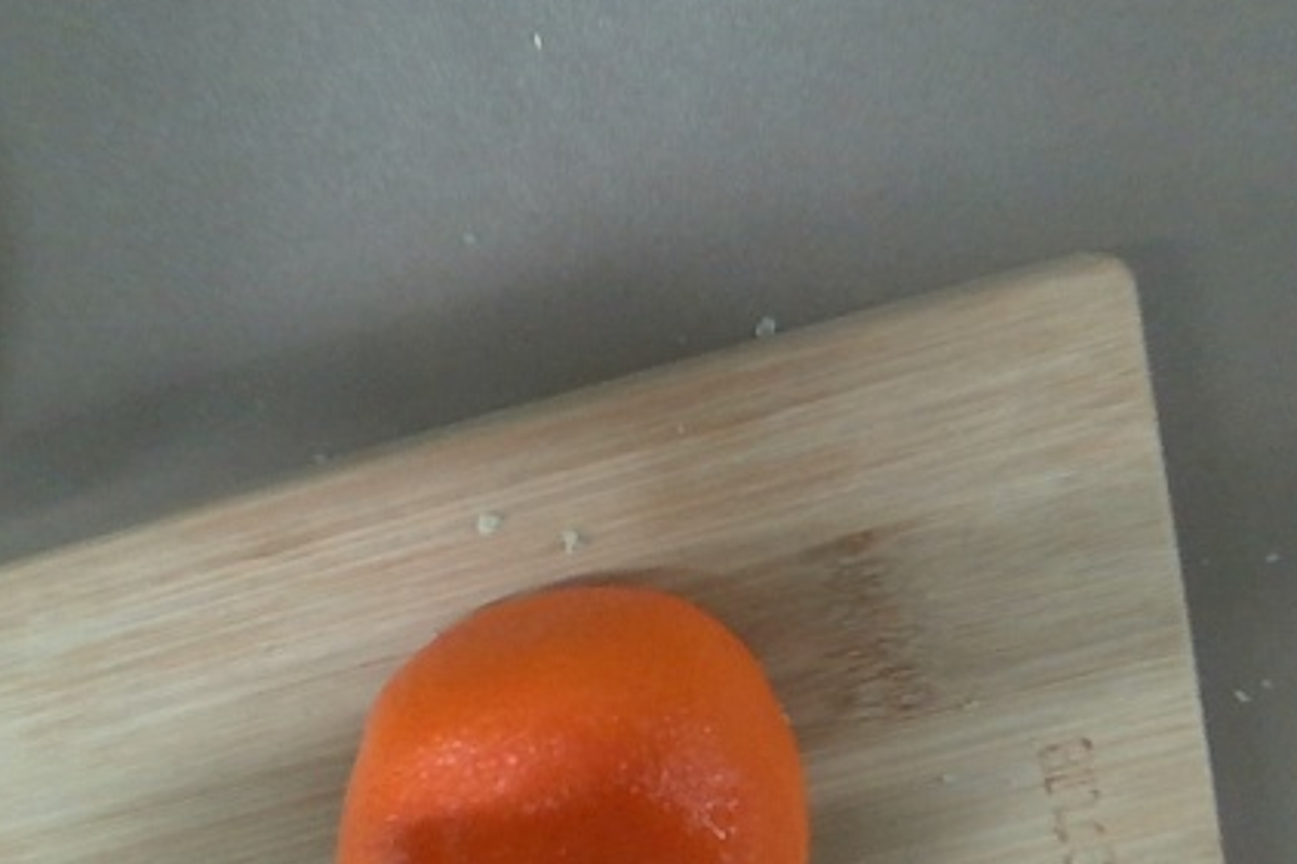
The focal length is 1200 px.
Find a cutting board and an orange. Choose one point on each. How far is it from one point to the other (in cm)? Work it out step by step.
Cutting board: pixel (914, 496), depth ≈ 20.7 cm
Orange: pixel (573, 856), depth ≈ 16.6 cm
Offset in the image plane ≈ 7.7 cm
Depth offset = 20.7 - 16.6 = 4.1 cm
Distance = √(offset in the image plane² + depth offset²) = √(7.7² + 4.1²) = 8.7 cm
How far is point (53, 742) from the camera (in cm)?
21.8
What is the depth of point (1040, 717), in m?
0.218
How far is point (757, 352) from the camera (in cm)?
20.3
